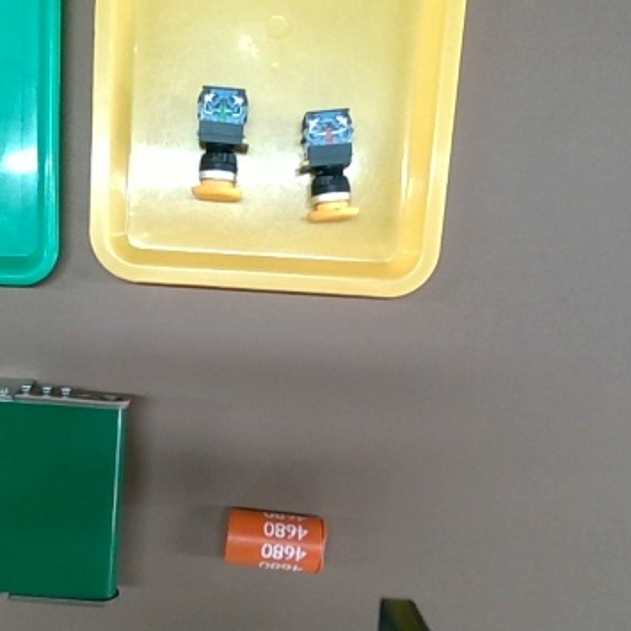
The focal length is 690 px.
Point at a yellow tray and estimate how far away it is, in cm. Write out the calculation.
Position in the image: (313, 23)
Edges: (93, 105), (452, 117)
Span in the image = √((452 - 93)² + (117 - 105)²) = 359 px
Actual span ≈ 26.7 cm
Distance from the camera = focal length · actual span / span in the image = 690 · 26.7 / 359 = 51.3 cm
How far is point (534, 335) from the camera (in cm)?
55.8
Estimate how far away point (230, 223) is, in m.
0.54
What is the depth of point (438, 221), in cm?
52.3
